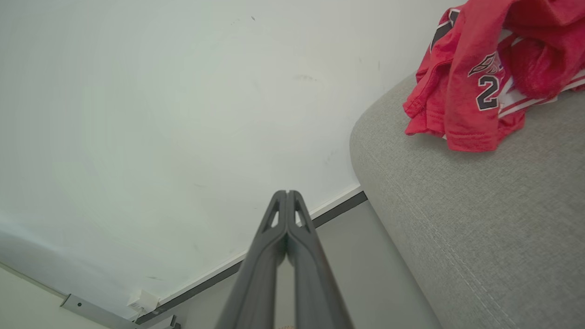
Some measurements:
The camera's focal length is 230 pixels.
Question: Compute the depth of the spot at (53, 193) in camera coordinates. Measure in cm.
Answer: The depth is 65.0 cm.

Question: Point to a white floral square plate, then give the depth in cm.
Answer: I can't tell, because I don't see any white floral square plate.

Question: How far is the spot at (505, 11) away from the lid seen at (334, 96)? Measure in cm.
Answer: The camera can't see the lid from here.

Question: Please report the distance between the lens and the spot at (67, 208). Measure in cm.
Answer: About 67.6 cm.

